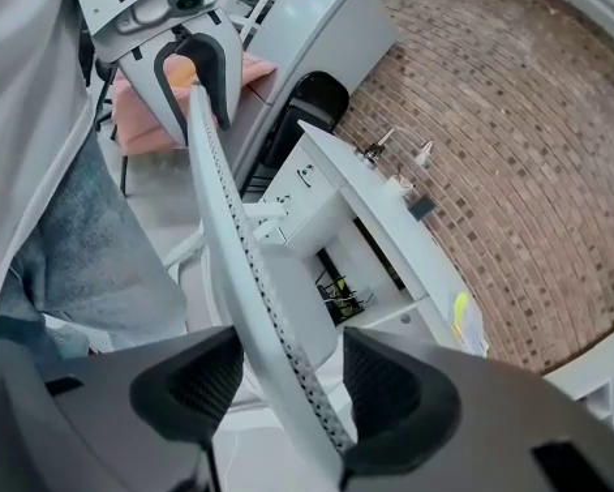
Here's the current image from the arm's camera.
Of the desk at pixel (400, 230) and the spot at pixel (275, 122), is the latter farther from the camera? Yes or no?
Yes
distance from camera to the spot at pixel (287, 81)?
78.8 centimeters
Compute the depth of the spot at pixel (218, 231) in camera coordinates.
8.8 centimeters
What depth does the camera see the spot at pixel (408, 315) at?
104.3 centimeters
